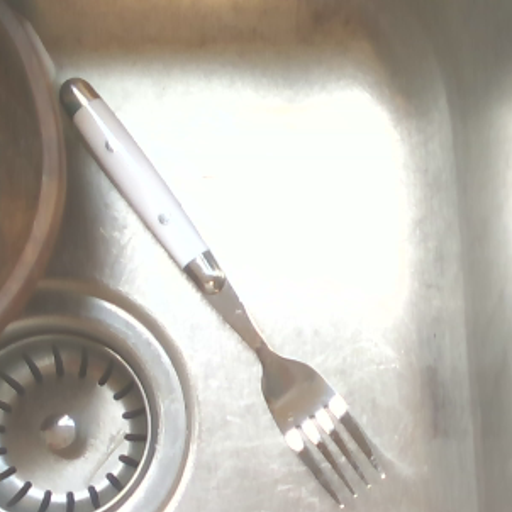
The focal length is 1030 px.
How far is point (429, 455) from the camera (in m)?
0.402
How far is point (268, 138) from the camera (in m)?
0.411
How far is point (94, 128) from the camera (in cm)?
39.7
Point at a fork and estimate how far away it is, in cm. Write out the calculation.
Location: (312, 414)
Edge pixels: (87, 81), (352, 477)
Apparent size = sqrt((352 - 87)**2 + (477 - 81)**2) = 476 px
True size ~ 18.5 cm
Depth = focal length * true size / apparent size = 1030 * 18.5 / 476 = 40.0 cm
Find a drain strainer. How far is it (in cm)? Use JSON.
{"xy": [53, 417], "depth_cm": 41.0}
